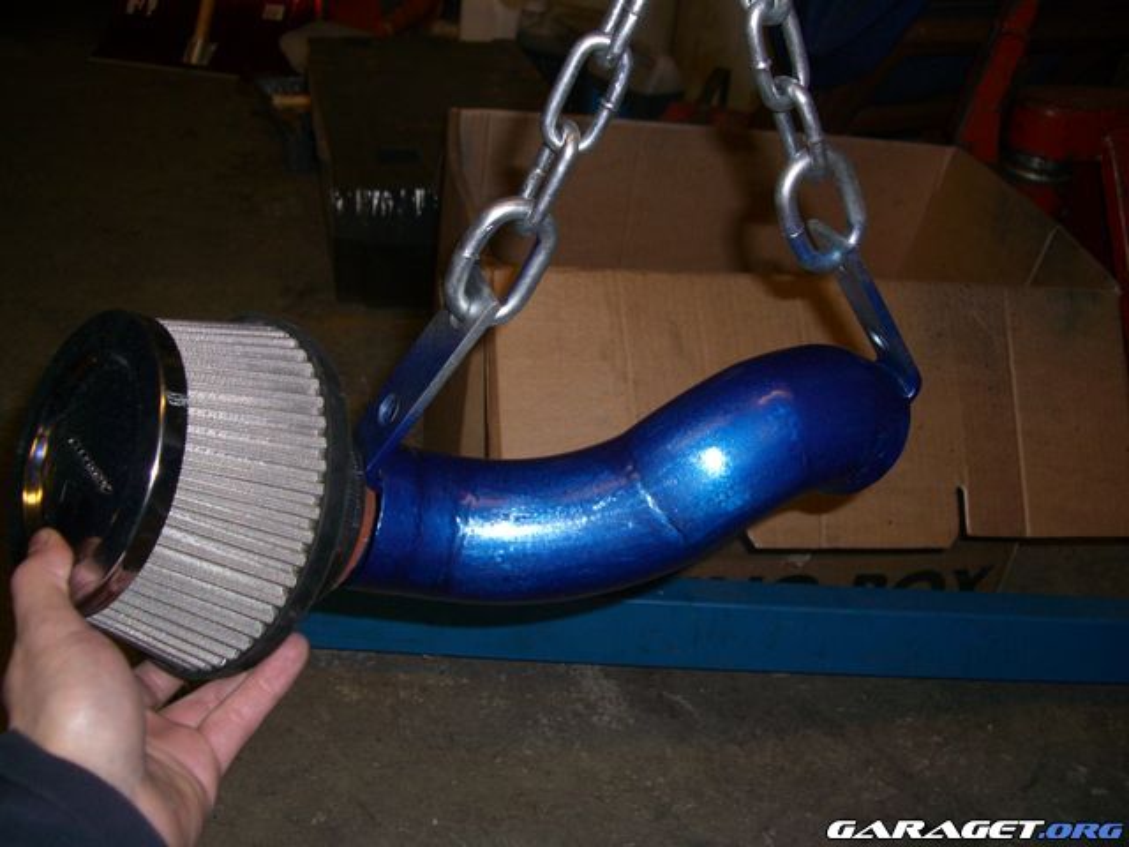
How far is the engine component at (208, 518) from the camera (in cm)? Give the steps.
Endpoints: (190, 320), (190, 681)
Physical size ≈ 15.5 cm
Size in the image = 681 - 320 = 361 px
Focal length ≈ 1240 px
Depth = focal length · physical size / size in the image = 1240 · 15.5 / 361 = 53.2 cm
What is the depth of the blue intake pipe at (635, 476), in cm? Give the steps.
Endpoints: (360, 557), (909, 415)
Physical size ≈ 27.7 cm
Size in the image = √((909 - 360)² + (557 - 415)²) = 567 px
Depth = focal length · physical size / size in the image = 1240 · 27.7 / 567 = 60.6 cm
